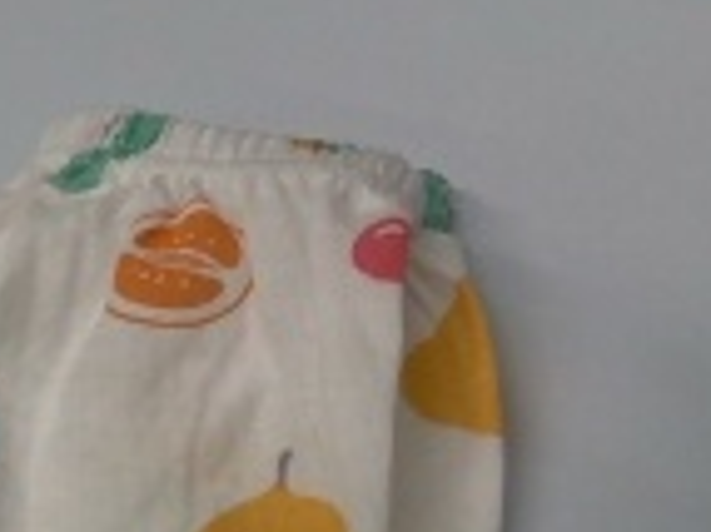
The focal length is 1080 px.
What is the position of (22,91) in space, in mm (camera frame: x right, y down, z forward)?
(-92, -48, 295)

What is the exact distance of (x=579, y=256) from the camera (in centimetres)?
21.3

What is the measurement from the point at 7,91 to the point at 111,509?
0.510 feet

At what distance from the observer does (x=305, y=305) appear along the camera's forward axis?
0.18 metres

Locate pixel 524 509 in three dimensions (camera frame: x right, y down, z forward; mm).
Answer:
(28, 41, 181)

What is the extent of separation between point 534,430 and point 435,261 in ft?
0.12

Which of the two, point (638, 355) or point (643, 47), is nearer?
point (638, 355)

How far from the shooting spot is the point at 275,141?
214 mm

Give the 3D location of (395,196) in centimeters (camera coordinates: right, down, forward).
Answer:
(0.7, -1.2, 19.6)

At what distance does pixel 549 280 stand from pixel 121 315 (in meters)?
0.08

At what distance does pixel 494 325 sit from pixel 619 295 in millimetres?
24

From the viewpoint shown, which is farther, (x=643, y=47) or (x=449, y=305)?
(x=643, y=47)

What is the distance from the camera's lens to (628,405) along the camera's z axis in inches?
7.47

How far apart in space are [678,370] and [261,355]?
73 millimetres

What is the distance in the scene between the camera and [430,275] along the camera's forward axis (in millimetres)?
200

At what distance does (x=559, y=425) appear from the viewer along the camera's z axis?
19.1 centimetres

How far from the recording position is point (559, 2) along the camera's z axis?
0.27 m

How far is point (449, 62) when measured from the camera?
0.854 ft

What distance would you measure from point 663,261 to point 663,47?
0.06 metres

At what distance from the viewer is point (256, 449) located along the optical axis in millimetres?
182
